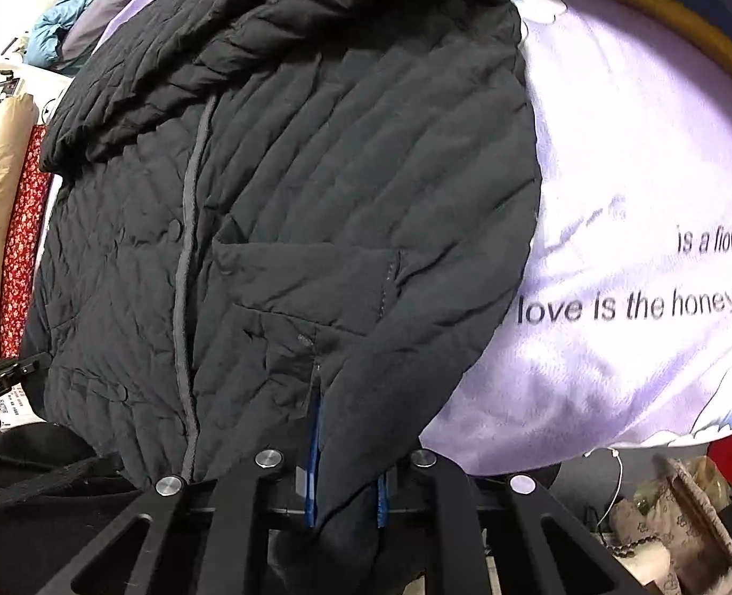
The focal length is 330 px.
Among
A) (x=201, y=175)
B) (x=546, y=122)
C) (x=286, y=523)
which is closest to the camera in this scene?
(x=286, y=523)

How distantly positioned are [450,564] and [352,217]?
0.103m

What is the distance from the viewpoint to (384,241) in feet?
0.346

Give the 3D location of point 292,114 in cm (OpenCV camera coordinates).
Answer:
(-2.9, -7.7, 11.9)

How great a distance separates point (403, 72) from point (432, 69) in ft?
0.039

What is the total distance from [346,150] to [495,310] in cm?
7.7

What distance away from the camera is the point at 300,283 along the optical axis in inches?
4.45

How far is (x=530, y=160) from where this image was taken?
0.309ft

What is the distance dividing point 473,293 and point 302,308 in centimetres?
5.7

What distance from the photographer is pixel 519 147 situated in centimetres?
9.5

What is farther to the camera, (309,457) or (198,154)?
(198,154)

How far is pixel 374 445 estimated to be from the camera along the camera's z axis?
0.257ft

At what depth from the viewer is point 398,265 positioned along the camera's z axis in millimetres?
104

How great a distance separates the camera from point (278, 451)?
72 mm

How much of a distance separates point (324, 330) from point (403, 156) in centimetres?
6.6

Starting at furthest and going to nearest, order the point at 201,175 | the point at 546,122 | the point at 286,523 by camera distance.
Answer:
the point at 201,175 → the point at 546,122 → the point at 286,523

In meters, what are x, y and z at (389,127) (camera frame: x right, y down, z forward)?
(0.009, -0.062, 0.108)

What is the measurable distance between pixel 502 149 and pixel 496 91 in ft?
0.086

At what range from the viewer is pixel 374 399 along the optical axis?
87 mm

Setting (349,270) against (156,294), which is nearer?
(349,270)

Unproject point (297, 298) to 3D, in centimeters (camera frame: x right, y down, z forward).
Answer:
(-2.4, 0.0, 11.3)

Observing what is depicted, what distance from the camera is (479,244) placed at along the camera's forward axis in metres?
0.096

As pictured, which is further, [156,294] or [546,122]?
[156,294]
